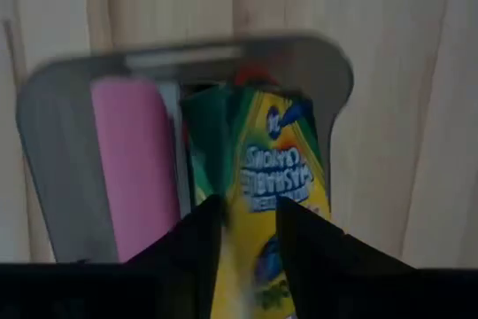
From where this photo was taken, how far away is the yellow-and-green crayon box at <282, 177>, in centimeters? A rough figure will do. Approx. 12 cm.
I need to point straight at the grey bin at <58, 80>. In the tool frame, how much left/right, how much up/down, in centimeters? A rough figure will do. Left 12 cm; up 4 cm.
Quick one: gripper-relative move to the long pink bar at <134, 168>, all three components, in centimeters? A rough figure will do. Left 5 cm; up 1 cm; forward 1 cm.
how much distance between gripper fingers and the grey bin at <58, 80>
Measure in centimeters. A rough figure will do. Approx. 16 cm.
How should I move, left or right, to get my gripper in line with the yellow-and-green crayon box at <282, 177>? Right.
